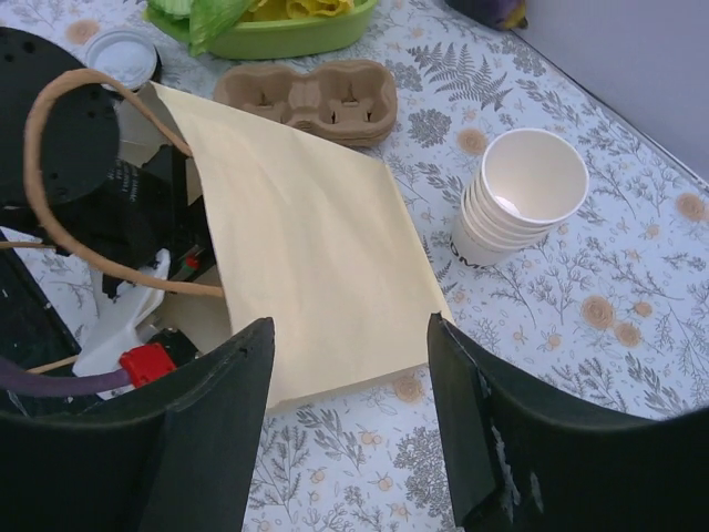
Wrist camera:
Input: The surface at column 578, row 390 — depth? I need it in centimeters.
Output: 47.6cm.
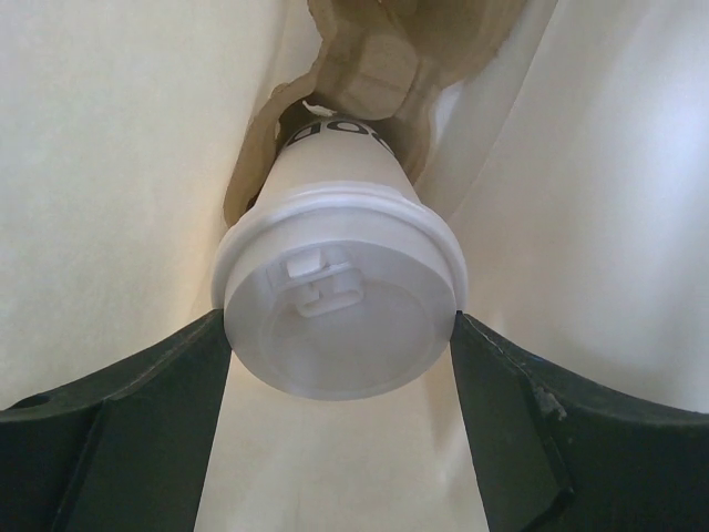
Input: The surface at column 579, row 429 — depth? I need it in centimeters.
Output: 6.8cm.
